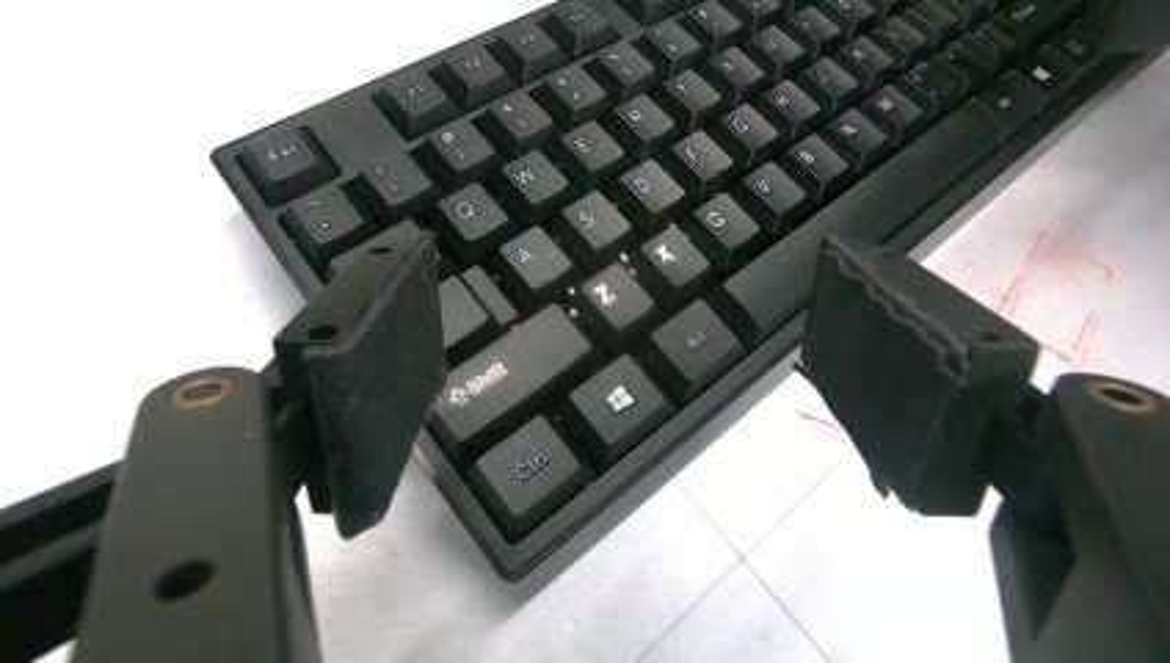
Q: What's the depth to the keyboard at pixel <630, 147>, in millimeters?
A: Estimated at 163 mm.
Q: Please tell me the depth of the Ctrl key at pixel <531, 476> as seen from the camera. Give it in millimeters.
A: Somewhere near 121 mm.
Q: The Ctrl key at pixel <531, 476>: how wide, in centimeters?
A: Just about 2.0 cm.
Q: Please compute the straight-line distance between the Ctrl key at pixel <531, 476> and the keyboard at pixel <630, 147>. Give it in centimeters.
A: Best guess: 9.3 cm.
